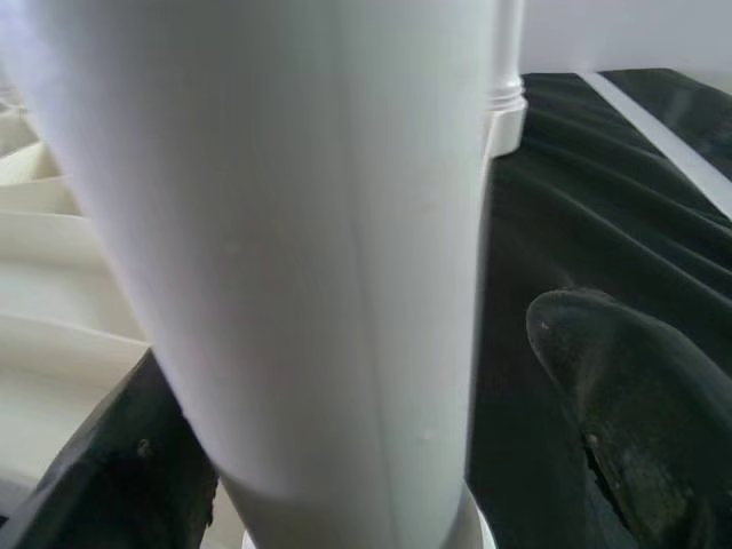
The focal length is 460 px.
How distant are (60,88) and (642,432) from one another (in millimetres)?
81

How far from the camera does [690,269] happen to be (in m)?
0.275

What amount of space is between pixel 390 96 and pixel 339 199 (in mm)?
12

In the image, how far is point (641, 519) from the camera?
64mm

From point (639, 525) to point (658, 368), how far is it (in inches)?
0.86

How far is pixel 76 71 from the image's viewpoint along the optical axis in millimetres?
43

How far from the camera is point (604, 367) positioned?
0.072m

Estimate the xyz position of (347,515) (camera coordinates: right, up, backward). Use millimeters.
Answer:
(-3, -33, -63)

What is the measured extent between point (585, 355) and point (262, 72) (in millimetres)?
66

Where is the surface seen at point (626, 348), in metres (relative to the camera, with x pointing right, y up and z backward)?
(0.039, -0.012, -0.069)

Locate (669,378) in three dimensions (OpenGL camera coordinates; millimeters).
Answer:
(41, -15, -63)

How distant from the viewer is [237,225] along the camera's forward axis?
4.9 cm

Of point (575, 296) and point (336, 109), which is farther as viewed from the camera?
point (575, 296)

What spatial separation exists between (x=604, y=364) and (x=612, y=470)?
16mm

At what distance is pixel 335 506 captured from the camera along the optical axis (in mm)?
62

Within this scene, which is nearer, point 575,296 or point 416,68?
point 416,68

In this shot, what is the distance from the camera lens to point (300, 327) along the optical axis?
0.055 meters

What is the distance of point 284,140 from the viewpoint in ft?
0.147

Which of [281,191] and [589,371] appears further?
[589,371]

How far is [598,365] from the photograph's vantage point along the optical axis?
0.073 meters
